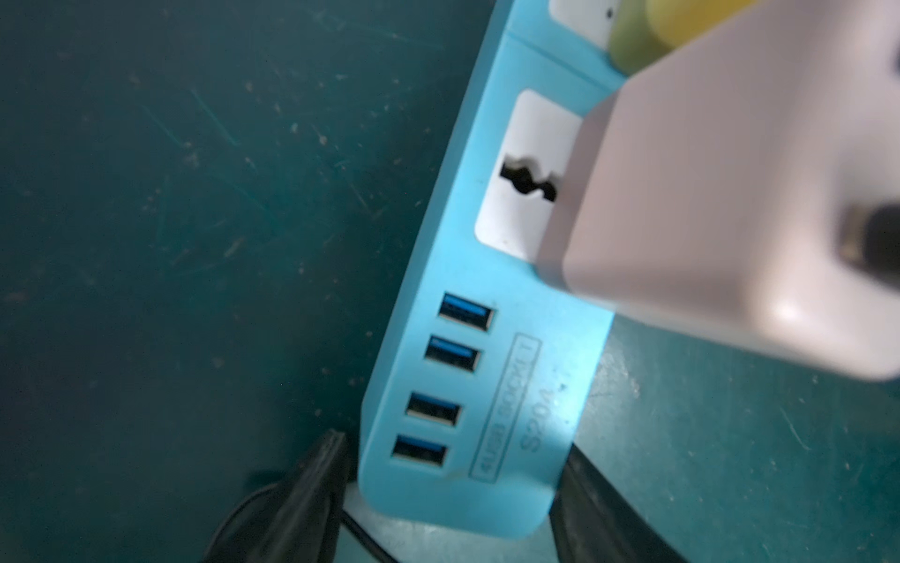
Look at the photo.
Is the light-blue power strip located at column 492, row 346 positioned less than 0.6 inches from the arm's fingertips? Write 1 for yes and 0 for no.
0
